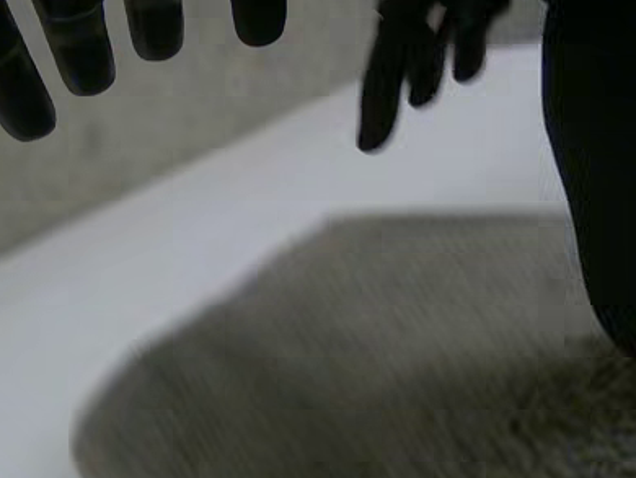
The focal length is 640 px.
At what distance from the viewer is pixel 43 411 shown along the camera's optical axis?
31.5 centimetres

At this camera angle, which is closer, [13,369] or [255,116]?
[13,369]

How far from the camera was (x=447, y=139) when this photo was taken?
0.532 m

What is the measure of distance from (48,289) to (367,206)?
25.9cm

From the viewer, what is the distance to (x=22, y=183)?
0.645m

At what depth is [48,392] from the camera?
0.332 meters

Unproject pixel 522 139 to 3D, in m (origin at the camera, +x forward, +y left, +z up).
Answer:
(0.477, -0.147, 0.071)

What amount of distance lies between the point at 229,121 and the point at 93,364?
0.502m

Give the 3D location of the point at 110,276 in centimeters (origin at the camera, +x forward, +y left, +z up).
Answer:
(47.5, 15.8, -2.9)

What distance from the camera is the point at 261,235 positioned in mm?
455

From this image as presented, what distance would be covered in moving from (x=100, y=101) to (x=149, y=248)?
0.261 metres

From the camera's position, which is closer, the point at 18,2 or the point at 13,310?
the point at 13,310

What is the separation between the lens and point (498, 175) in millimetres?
429

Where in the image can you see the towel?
[410, 441]

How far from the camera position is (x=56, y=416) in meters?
0.307

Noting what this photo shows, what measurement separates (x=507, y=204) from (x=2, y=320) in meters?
0.362

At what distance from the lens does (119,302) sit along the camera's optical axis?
42.0cm

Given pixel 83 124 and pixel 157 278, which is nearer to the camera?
pixel 157 278
